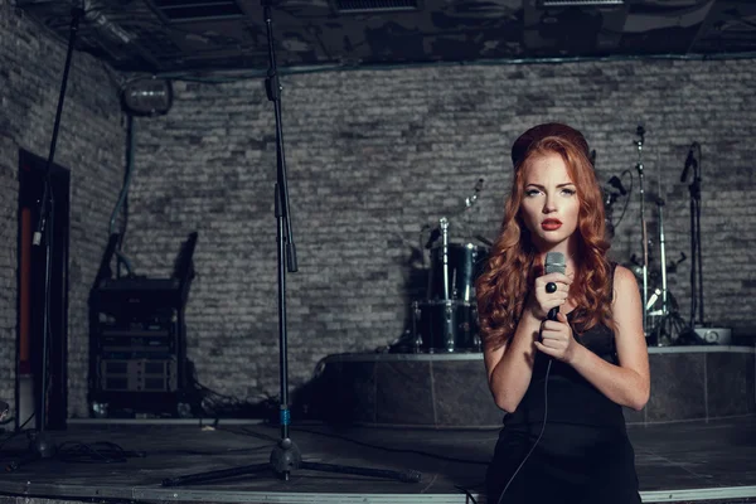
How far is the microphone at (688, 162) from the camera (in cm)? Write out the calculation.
Edges: (695, 142), (683, 182)
Physical size across the line of sight ≈ 37.8 cm
Apparent size = √((695 - 683)² + (182 - 142)²) = 42 px
Focal length ≈ 860 px
Depth = focal length · physical size / apparent size = 860 · 37.8 / 42 = 774.0 cm
